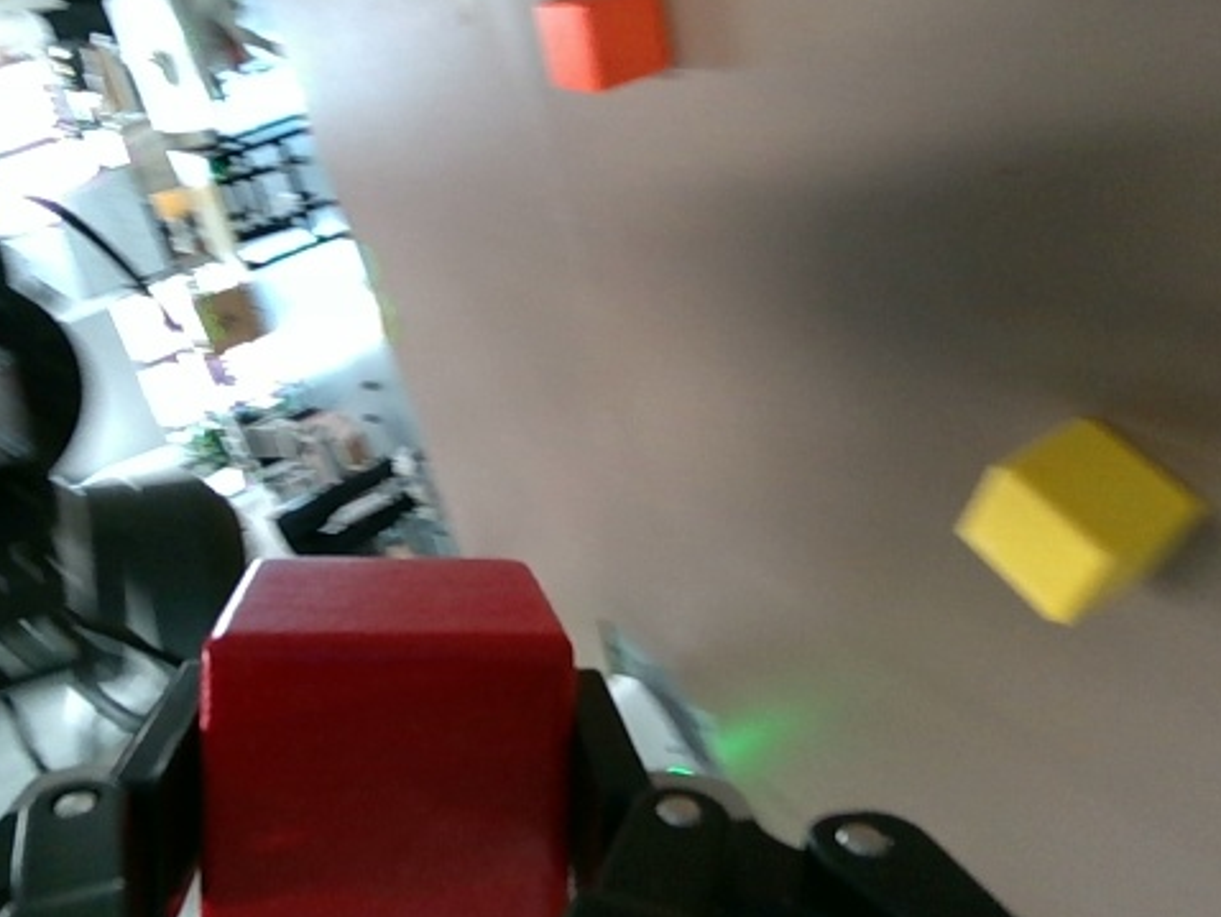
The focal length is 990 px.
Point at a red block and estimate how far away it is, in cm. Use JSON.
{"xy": [389, 698], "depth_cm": 13.0}
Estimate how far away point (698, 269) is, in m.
0.607
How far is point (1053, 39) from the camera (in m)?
0.337
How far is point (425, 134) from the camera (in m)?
0.974
